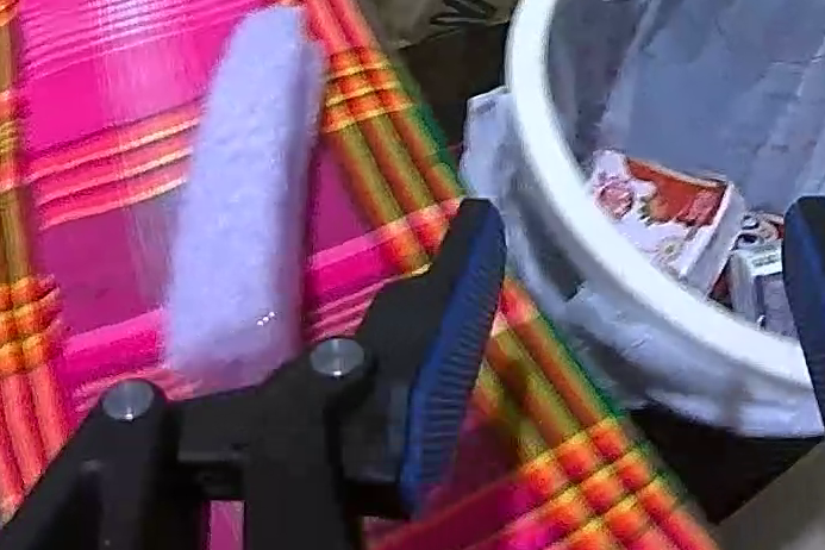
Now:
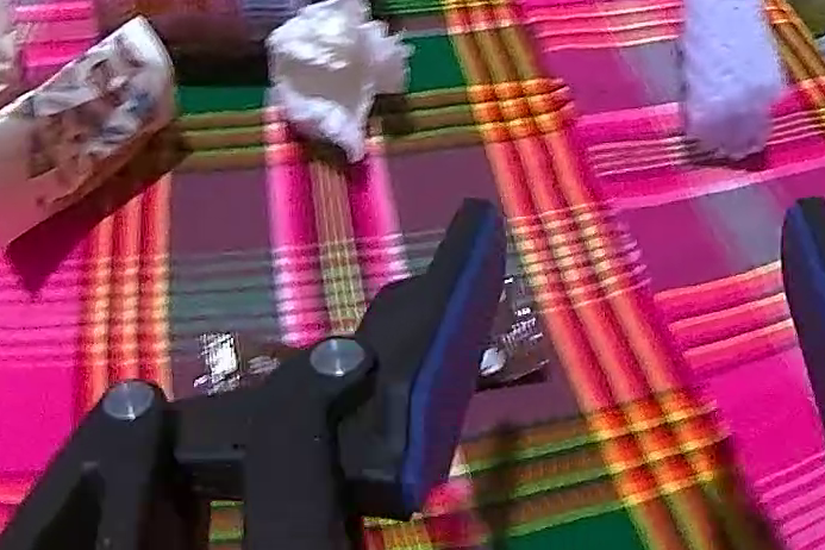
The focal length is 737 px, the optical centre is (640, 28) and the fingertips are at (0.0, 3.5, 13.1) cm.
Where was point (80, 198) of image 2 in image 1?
out of view
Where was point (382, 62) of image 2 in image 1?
out of view
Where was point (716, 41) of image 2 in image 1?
[205, 215]
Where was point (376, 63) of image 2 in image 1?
out of view
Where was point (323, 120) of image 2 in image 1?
out of view
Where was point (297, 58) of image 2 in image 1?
out of view
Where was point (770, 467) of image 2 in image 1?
out of view
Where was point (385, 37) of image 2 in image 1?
out of view
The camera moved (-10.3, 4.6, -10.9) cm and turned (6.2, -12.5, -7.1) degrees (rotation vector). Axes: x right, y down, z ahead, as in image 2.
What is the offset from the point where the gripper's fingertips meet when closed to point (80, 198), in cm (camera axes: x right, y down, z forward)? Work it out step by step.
In image 1: out of view, so can't triangulate
Depth by eye ≈ 17.9 cm
Right of the camera ≈ -17.8 cm
Down from the camera ≈ 5.4 cm
Offset = (right, down, depth) - fingertips = (-17.8, 5.4, 17.9) - (0.0, 3.5, 13.1) = (-17.8, 1.9, 4.8) cm
Would closing now pinch that exact spot? no
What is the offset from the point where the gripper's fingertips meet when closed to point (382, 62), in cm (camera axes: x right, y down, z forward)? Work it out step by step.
In image 1: out of view, so can't triangulate
Depth by eye ≈ 22.5 cm
Right of the camera ≈ -8.2 cm
Down from the camera ≈ 1.1 cm
Offset = (right, down, depth) - fingertips = (-8.2, 1.1, 22.5) - (0.0, 3.5, 13.1) = (-8.2, -2.4, 9.4) cm
Would closing now pinch that exact spot? no
